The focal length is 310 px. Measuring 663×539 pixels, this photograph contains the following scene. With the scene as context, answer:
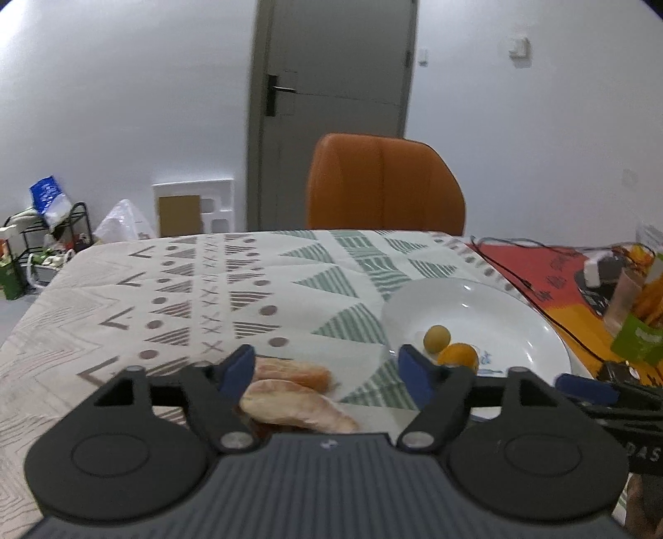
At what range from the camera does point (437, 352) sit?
26.2cm

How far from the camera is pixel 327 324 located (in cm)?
31.8

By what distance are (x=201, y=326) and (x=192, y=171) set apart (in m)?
1.487

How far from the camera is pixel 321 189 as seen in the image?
68.3 centimetres

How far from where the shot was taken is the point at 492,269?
0.434 meters

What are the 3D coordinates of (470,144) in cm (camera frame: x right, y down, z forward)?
(61.2, -57.0, 113.8)

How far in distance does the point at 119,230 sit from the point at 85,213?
370mm

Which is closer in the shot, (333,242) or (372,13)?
(333,242)

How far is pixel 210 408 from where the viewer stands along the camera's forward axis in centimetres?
7.1

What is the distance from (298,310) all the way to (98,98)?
176.1 centimetres

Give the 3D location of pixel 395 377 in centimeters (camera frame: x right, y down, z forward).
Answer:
(6.0, 9.1, 26.3)

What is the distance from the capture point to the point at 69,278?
1.113 feet

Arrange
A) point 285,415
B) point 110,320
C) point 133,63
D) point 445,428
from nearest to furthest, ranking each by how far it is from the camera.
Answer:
point 445,428, point 285,415, point 110,320, point 133,63

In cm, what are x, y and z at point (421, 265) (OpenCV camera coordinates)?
(14.1, -1.7, 45.4)

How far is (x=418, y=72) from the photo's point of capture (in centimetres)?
140.6

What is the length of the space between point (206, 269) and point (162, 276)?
6.3 centimetres

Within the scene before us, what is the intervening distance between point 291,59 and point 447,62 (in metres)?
0.794

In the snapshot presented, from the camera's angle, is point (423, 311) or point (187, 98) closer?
point (423, 311)

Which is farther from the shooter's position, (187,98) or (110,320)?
(187,98)

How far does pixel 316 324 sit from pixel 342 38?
1.665 metres

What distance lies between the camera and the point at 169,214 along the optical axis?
1.510 metres

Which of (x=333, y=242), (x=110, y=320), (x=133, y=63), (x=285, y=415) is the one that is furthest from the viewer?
(x=133, y=63)

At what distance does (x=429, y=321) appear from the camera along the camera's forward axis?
32.3 cm
